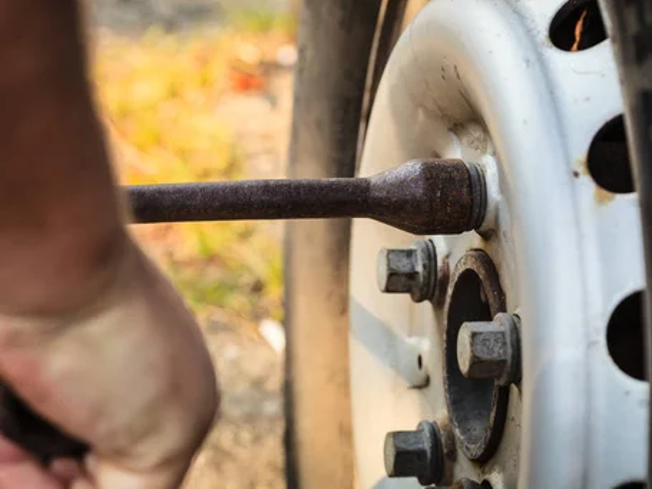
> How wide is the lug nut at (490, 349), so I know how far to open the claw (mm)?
Around 24 millimeters.
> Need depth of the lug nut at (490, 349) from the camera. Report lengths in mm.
Around 722 millimeters.
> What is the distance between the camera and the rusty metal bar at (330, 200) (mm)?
Around 785 millimeters.
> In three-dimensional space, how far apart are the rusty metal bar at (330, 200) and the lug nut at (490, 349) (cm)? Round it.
Around 10 centimeters.
